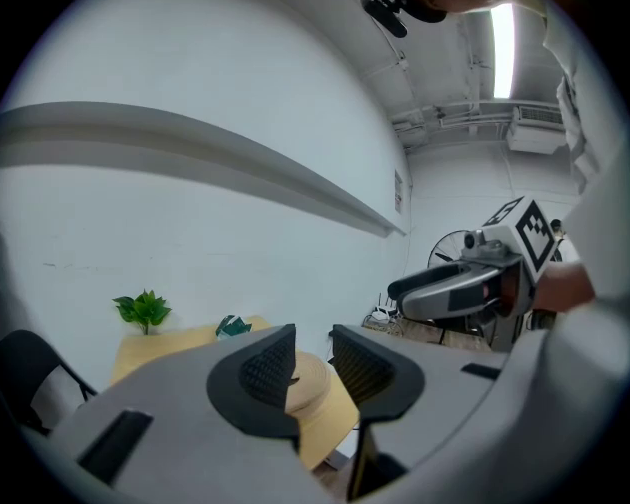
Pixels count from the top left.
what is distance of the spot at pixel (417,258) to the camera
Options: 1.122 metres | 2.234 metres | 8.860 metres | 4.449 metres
2.234 metres
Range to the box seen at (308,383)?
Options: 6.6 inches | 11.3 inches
11.3 inches
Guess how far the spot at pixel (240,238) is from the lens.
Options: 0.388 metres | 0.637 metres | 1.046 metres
0.637 metres
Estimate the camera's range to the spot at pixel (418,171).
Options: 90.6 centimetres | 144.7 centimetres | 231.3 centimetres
231.3 centimetres
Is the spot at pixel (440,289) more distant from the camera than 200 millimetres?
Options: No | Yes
No
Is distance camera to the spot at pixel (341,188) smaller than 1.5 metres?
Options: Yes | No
Yes
